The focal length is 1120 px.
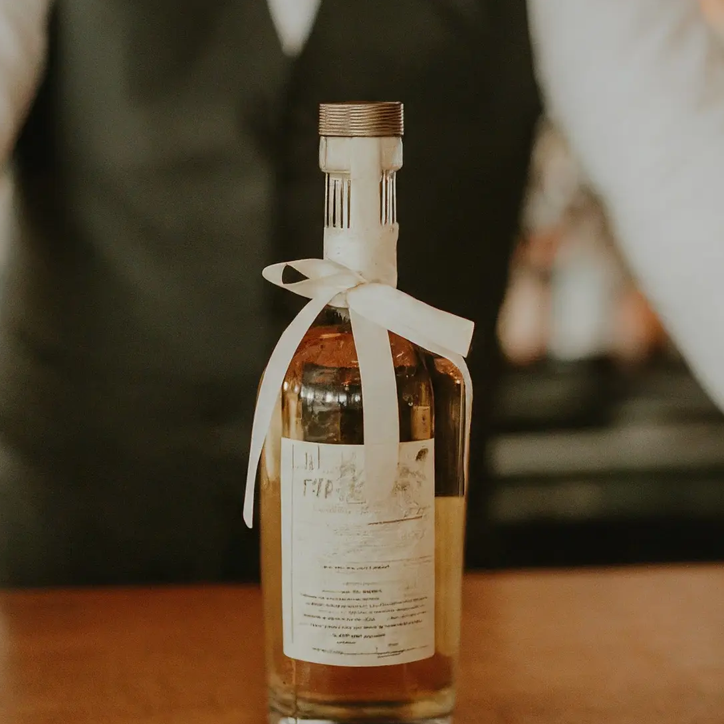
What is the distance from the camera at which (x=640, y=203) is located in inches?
32.0

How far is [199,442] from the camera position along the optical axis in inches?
36.8

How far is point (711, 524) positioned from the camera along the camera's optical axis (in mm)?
2373

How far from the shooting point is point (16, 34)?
87cm

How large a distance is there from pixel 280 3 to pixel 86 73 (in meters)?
0.17

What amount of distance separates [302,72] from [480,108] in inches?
6.1

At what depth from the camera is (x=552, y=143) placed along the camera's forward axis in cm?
254

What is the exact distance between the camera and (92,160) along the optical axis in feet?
3.05

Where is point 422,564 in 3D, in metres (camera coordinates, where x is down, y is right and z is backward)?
(0.09, 0.03, -0.51)

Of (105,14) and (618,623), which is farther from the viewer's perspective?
(105,14)

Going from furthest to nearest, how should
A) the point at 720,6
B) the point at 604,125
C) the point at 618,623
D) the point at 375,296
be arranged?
1. the point at 720,6
2. the point at 604,125
3. the point at 618,623
4. the point at 375,296

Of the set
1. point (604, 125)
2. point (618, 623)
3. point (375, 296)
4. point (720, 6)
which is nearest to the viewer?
point (375, 296)

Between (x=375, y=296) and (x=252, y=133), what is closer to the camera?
(x=375, y=296)

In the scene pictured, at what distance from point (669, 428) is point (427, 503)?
2.01 meters

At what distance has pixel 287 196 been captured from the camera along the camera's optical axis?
0.90m

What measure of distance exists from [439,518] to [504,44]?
52cm

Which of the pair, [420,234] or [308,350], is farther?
[420,234]

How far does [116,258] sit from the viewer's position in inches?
36.7

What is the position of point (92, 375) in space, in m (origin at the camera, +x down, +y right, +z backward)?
(0.01, -0.23, -0.95)

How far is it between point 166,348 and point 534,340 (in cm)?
174

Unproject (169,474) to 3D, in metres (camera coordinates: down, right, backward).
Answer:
(0.10, -0.16, -0.95)

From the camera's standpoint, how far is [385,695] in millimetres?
519

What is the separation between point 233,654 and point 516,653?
0.17 meters
